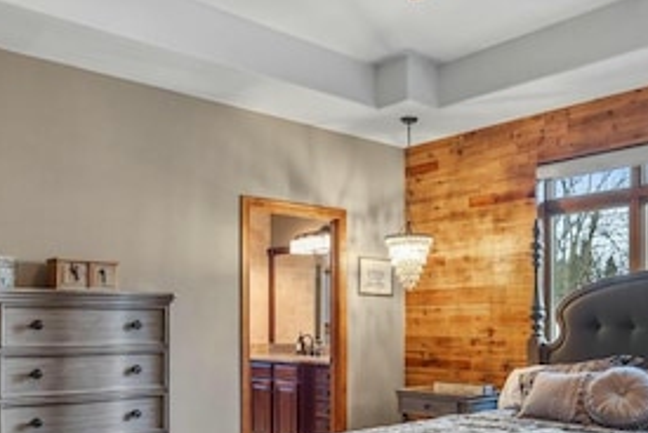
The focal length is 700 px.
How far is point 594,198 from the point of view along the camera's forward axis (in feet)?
16.3

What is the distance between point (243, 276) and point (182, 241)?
0.52 m

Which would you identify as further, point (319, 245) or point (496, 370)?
point (319, 245)

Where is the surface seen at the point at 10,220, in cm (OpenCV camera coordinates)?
(-177, 5, 418)

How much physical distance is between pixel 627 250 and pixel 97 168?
3557 millimetres

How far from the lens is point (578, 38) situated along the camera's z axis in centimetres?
437

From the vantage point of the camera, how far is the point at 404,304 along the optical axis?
6.11 m

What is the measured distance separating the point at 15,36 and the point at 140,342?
1783mm

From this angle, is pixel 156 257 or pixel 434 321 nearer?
pixel 156 257

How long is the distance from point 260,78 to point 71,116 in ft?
3.80

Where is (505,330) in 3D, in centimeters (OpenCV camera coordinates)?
(143, 90, 526)

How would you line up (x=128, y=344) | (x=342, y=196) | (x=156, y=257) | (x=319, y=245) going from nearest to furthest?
(x=128, y=344)
(x=156, y=257)
(x=342, y=196)
(x=319, y=245)

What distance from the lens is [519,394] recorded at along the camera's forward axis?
13.6ft

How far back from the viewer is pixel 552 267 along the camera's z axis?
520 centimetres

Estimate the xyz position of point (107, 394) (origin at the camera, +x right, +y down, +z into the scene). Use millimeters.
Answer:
(-1192, 1003, 3866)

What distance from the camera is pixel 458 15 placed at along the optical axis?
14.6 feet

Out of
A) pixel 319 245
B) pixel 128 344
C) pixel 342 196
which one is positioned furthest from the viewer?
pixel 319 245

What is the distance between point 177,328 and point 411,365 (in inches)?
87.0

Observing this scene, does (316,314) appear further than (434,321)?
Yes

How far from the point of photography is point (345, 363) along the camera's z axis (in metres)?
5.62

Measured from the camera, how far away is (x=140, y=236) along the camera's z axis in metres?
4.66

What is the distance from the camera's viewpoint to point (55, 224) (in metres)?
4.33

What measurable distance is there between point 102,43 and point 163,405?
207 cm
